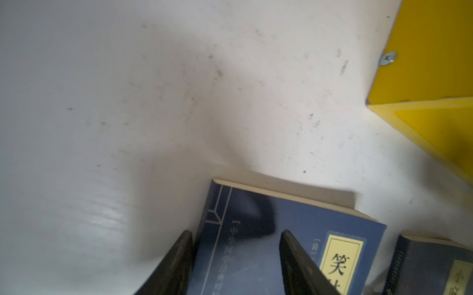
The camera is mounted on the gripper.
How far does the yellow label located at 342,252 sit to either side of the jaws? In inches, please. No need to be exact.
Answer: 3 inches to the right
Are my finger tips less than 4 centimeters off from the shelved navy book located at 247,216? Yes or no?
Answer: yes
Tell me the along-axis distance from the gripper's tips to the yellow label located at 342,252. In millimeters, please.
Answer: 5 millimeters
